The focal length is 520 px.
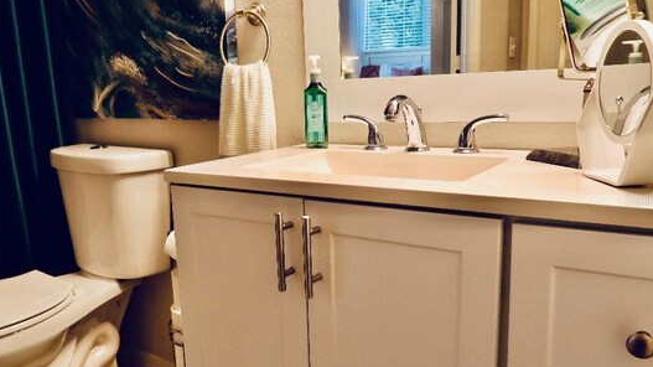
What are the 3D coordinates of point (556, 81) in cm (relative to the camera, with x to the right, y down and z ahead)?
(46, -20, 107)

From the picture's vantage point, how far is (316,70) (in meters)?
1.26

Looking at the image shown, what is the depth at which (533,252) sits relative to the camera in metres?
0.68

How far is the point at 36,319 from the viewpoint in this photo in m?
1.25

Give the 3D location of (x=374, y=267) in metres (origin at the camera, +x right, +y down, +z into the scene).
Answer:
(0.07, 0.13, 0.80)

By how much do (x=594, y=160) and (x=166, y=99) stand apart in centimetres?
121

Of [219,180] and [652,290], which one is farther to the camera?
[219,180]

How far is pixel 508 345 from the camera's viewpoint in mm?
710

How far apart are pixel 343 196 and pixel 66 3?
1.49 metres

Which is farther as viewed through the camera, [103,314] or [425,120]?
[103,314]

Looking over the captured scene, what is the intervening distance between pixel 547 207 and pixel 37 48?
172 centimetres

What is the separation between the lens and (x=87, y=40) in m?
1.75

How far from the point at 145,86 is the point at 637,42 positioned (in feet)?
4.43

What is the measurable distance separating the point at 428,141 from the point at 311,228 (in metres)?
0.49

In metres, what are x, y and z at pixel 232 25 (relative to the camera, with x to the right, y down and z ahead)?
(-0.26, -0.43, 1.44)

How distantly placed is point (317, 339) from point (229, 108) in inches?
28.5

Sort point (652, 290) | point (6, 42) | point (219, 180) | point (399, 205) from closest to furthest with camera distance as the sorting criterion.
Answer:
point (652, 290) → point (399, 205) → point (219, 180) → point (6, 42)

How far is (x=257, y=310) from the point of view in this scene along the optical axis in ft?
3.04

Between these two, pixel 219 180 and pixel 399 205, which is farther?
pixel 219 180

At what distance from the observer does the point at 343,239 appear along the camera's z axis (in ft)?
2.71

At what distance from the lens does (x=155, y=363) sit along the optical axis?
187 centimetres

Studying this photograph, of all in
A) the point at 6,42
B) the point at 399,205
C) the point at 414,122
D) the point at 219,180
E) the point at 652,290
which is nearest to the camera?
the point at 652,290

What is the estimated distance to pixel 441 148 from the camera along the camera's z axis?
120 centimetres
